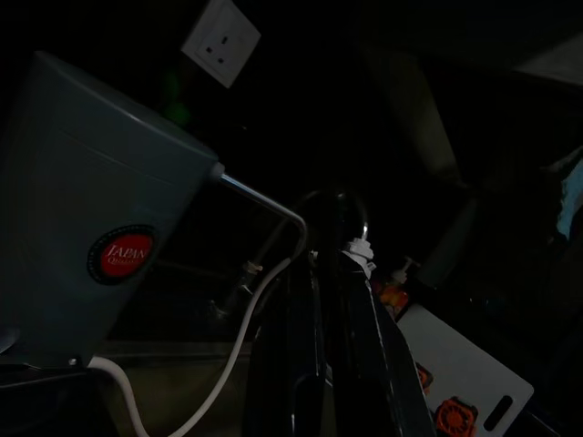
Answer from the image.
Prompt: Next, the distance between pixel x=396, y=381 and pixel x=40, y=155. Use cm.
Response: 21.6

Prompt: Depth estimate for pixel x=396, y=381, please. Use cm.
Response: 6.4

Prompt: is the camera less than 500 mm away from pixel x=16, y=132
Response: yes

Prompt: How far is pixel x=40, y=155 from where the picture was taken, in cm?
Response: 19.5

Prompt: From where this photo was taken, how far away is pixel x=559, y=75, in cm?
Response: 36.8

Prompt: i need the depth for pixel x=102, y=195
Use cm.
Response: 20.6

